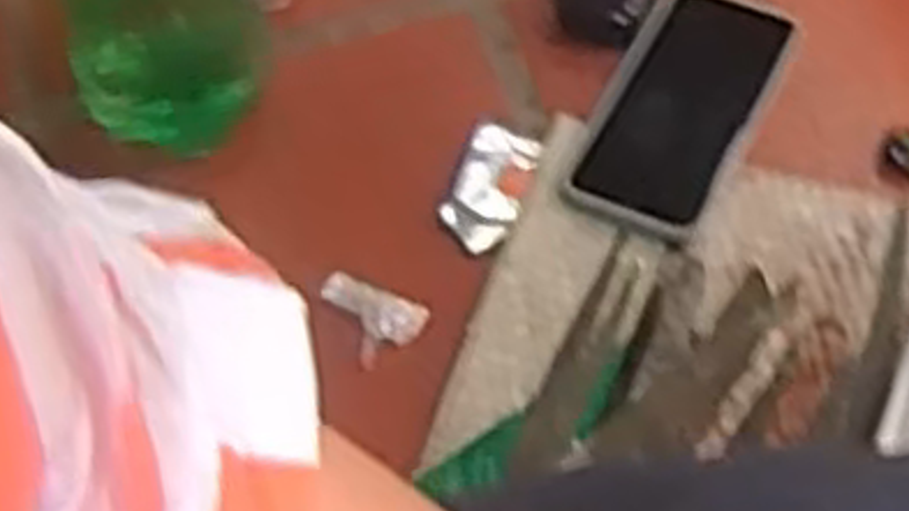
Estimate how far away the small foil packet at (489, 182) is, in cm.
84.5
